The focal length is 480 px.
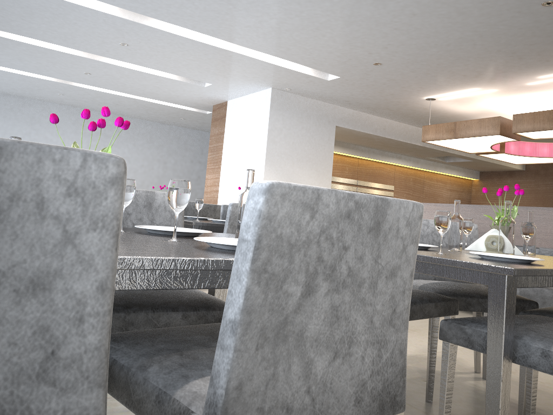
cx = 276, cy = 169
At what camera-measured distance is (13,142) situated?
0.42 m

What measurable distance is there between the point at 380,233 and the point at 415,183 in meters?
10.1

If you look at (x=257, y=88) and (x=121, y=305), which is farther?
(x=257, y=88)

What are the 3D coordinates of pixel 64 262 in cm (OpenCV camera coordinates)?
(-20, 9, 45)

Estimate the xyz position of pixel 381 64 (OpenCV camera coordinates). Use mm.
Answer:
(1182, -1191, 5373)

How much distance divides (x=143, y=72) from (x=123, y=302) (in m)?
5.77

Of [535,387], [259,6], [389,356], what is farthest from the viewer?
[259,6]

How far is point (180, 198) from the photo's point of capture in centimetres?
106

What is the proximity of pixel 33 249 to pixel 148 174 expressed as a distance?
10.3 m

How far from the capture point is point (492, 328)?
123 cm

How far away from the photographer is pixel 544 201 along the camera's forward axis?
10.2m

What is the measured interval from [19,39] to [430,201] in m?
8.55

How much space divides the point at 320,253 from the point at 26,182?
0.42 metres

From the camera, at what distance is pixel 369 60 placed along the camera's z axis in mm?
5285

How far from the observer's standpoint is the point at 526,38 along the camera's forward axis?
4327 millimetres

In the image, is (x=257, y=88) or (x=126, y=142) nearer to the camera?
(x=257, y=88)

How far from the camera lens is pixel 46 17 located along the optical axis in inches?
191

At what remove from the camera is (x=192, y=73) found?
6407 mm

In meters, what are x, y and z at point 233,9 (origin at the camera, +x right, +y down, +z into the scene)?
(-0.39, -1.43, 4.28)

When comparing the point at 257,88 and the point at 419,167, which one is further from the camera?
the point at 419,167

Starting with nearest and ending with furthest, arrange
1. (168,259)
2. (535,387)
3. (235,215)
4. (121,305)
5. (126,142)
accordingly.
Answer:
(168,259) → (121,305) → (535,387) → (235,215) → (126,142)

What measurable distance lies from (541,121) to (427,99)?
1645 mm

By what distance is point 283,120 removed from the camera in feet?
22.6
